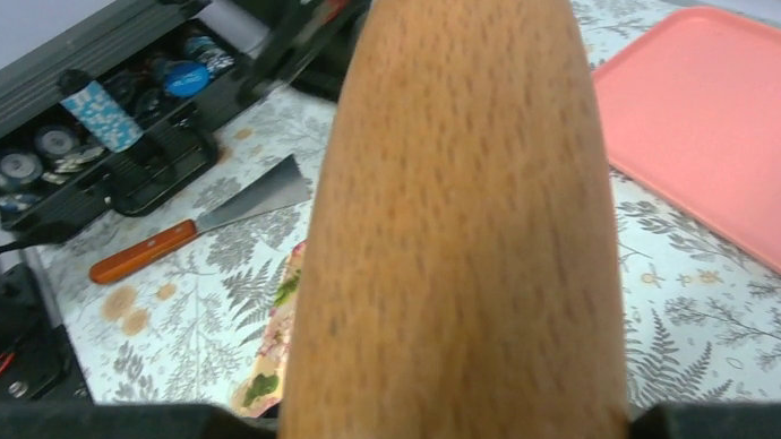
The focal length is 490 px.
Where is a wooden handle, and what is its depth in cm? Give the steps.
Pixel: (117, 267)
Edges: (92, 279), (195, 228)
Size in the image = √((195 - 92)² + (279 - 228)²) = 115 px
True size ≈ 11.3 cm
Distance from the camera = focal length · true size / size in the image = 490 · 11.3 / 115 = 48.1 cm
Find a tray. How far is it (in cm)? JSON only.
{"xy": [766, 128], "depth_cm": 41.6}
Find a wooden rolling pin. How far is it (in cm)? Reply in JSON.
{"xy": [453, 405], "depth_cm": 4.7}
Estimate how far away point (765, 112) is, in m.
0.42
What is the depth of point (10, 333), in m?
0.48
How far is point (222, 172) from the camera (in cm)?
57.1
